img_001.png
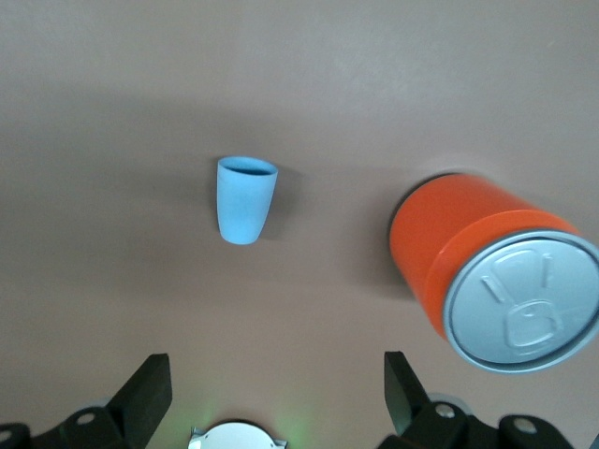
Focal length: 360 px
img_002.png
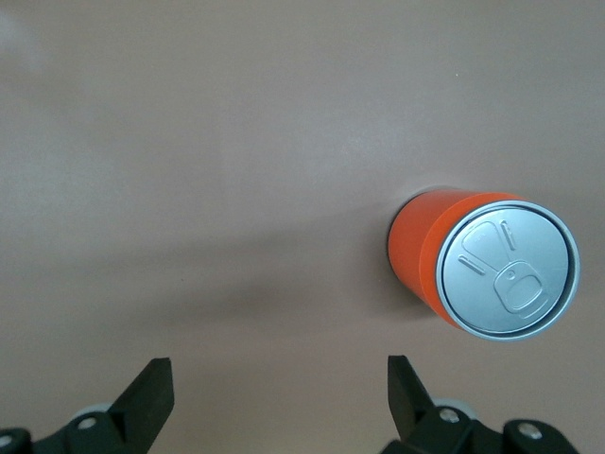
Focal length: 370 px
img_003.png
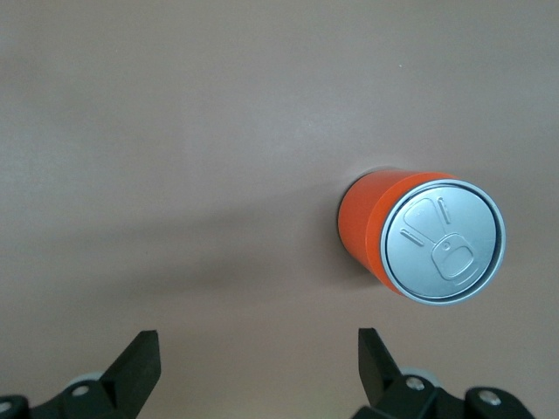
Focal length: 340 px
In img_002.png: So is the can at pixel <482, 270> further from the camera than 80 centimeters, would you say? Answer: no
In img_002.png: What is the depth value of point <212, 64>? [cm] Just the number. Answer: 57.7
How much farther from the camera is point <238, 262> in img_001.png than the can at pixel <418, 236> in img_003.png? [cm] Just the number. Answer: 13.8
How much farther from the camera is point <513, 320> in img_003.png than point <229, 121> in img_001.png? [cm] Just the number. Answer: 18.7
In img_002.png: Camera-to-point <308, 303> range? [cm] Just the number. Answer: 63.3
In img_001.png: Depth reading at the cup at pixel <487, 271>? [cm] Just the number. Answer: 35.0
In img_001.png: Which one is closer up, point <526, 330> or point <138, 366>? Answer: point <526, 330>
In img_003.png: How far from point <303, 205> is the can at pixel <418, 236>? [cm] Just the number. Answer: 23.6
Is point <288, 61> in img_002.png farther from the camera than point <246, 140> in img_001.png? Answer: yes
